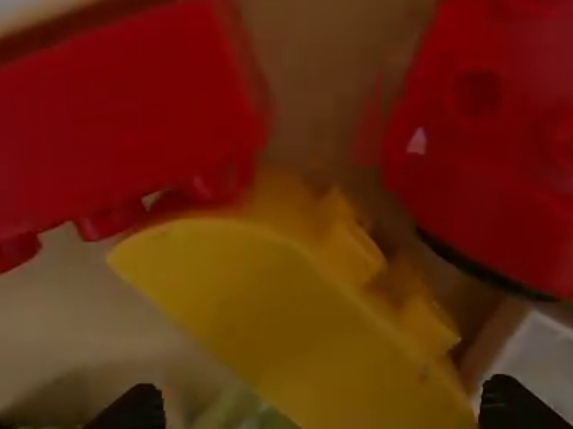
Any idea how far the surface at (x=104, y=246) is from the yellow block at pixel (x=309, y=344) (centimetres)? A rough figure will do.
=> 5 cm
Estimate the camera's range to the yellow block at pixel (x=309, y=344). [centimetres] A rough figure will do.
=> 8 cm
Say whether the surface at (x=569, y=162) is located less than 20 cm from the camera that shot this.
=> yes
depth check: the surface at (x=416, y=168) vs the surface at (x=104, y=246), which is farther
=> the surface at (x=104, y=246)
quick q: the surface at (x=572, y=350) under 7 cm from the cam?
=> no
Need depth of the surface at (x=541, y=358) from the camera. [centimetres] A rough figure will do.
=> 10 cm
